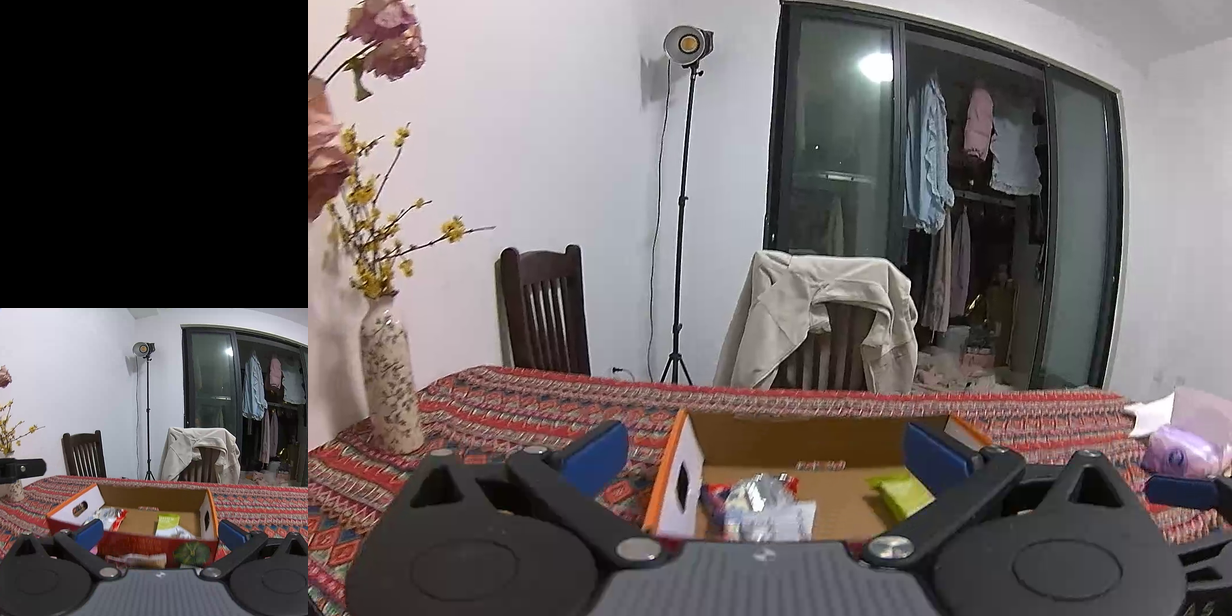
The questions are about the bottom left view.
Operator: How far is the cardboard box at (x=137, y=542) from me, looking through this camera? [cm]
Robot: About 25.0cm.
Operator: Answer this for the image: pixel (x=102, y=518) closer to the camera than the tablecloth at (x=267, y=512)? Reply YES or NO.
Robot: YES.
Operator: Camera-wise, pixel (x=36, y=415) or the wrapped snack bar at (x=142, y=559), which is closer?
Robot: The wrapped snack bar at (x=142, y=559).
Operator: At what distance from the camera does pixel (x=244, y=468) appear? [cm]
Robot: About 303.6cm.
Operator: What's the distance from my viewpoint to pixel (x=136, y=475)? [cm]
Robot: About 198.7cm.
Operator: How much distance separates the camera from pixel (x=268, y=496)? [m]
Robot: About 0.525m.
